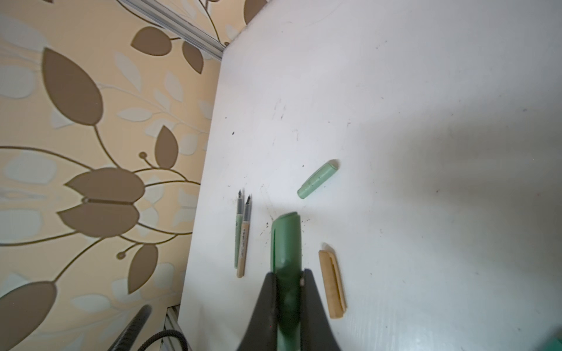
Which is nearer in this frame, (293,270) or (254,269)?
(293,270)

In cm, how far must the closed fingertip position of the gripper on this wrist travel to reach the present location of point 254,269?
22.8

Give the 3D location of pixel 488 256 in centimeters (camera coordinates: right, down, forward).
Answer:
(13.4, 5.2, 13.0)

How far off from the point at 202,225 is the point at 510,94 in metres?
0.517

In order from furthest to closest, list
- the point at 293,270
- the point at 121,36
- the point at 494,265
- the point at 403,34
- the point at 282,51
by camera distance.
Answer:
1. the point at 121,36
2. the point at 282,51
3. the point at 403,34
4. the point at 494,265
5. the point at 293,270

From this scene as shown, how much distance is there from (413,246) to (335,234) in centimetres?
7.2

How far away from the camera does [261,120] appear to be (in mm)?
364

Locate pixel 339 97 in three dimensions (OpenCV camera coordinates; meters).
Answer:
(0.066, -0.086, 0.243)

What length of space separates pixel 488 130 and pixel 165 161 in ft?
2.024

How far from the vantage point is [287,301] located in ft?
0.278

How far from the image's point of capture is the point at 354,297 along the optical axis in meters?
0.187

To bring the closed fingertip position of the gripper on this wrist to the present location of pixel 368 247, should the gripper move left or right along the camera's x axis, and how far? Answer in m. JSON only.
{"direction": "right", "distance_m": 0.077}

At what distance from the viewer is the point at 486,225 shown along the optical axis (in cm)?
13.3

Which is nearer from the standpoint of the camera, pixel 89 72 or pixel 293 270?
pixel 293 270

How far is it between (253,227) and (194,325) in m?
0.268

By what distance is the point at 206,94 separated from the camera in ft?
2.023

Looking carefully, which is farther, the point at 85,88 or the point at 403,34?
the point at 85,88

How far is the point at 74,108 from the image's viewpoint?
420 mm

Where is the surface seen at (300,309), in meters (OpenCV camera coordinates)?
(0.006, 0.056, 0.085)

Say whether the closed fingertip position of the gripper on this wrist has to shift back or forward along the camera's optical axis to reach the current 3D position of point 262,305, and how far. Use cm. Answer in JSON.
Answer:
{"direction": "back", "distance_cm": 2.1}

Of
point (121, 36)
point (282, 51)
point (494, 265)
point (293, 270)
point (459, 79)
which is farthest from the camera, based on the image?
point (121, 36)

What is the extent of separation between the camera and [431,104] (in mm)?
170

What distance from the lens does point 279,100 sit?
335 millimetres

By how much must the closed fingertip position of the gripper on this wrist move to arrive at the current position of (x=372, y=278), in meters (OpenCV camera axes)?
(0.078, 0.039, 0.083)

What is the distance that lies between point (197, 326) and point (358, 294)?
0.378 meters

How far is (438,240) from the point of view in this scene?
0.489 feet

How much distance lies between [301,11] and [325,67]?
0.146 m
